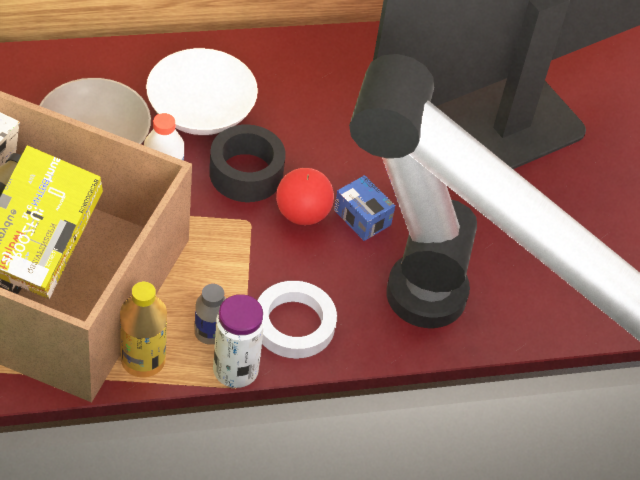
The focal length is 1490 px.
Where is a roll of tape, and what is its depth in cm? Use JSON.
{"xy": [249, 145], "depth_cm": 223.2}
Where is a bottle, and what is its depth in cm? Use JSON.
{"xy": [143, 331], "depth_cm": 190.5}
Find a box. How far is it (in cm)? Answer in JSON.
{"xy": [43, 219], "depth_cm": 192.6}
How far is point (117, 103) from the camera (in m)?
2.26
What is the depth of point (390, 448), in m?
1.52
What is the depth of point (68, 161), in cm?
209.3
